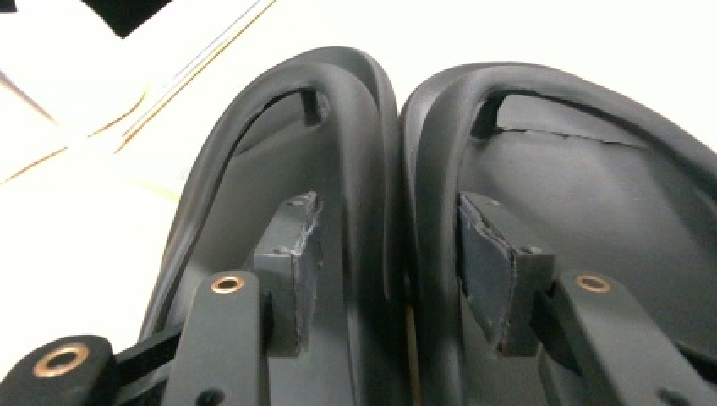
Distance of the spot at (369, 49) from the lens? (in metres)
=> Looks like 0.28 metres.
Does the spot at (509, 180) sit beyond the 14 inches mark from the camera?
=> no
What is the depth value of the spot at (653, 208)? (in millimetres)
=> That's 164 millimetres.
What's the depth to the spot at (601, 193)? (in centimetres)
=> 17 centimetres or so.
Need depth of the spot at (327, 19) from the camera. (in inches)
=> That's 13 inches.
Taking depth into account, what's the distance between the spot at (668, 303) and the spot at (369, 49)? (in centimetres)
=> Best guess: 24 centimetres.
